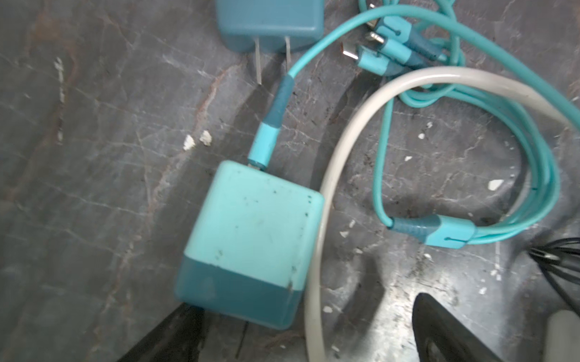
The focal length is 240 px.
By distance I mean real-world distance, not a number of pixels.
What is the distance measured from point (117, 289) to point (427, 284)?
0.440 ft

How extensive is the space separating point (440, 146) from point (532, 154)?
0.05 metres

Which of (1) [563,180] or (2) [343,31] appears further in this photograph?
(1) [563,180]

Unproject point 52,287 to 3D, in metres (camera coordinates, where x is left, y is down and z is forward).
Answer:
(0.090, 0.038, 0.101)

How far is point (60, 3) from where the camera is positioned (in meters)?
0.11

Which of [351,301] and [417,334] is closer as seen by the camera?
[417,334]

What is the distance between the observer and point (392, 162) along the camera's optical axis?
11.4 cm

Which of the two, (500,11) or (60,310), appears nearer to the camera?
(60,310)

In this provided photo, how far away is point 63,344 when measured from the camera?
10.0 cm

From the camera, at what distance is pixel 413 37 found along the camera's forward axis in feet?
0.33

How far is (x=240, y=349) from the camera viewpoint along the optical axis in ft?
0.34

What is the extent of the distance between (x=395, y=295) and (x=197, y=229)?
9.1 cm

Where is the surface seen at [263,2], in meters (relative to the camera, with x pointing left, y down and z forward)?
(0.010, -0.062, 0.088)

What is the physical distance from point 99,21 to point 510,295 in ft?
0.75

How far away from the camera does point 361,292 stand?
108 mm

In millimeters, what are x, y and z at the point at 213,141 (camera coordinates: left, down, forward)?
(33, -17, 109)

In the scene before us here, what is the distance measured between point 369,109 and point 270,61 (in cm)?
5.2

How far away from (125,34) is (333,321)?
14.9 cm

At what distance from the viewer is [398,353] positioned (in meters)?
0.11

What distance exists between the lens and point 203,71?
11.1 centimetres

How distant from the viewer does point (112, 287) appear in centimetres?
10.2
